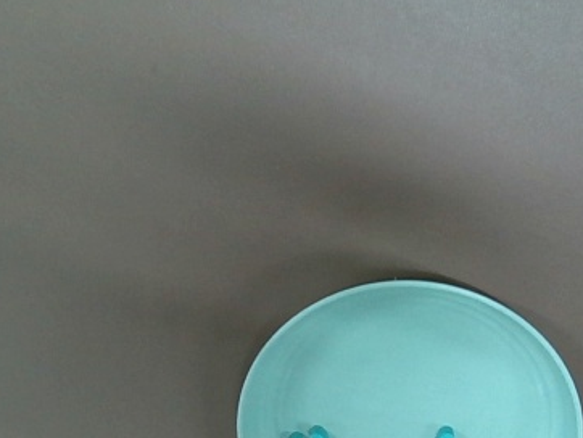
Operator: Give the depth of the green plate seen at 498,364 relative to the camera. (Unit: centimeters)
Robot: 34.1 centimeters
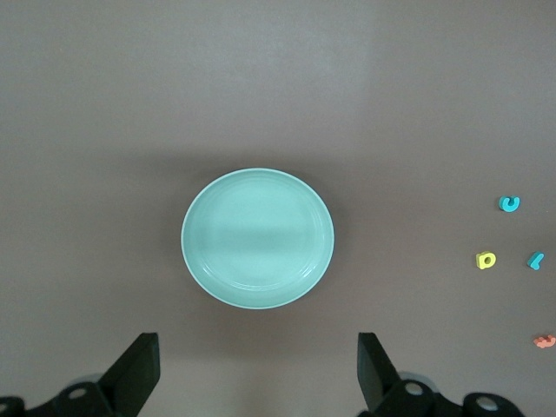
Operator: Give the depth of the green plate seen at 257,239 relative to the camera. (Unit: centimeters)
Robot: 46.1 centimeters
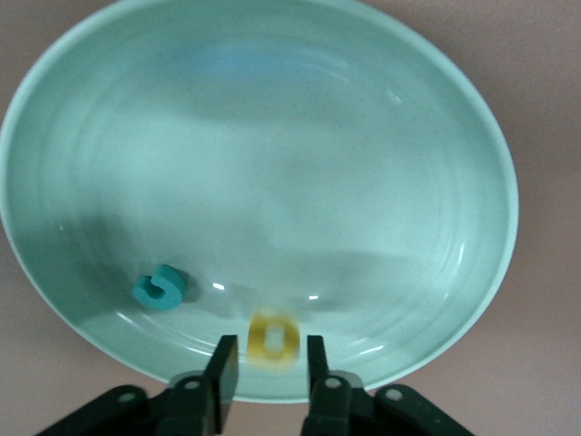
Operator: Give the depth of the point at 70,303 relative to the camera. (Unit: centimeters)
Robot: 16.2 centimeters
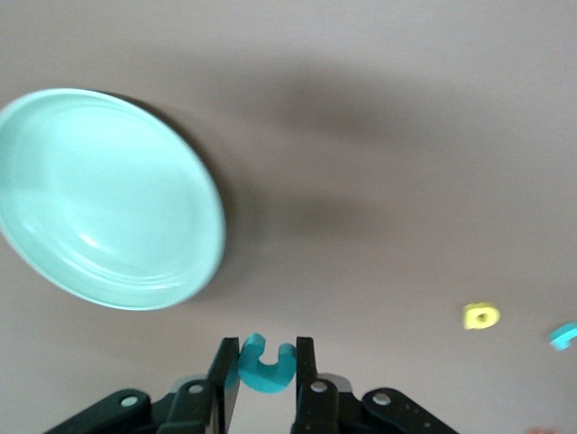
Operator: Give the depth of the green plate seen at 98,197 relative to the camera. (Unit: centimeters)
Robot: 31.7 centimeters
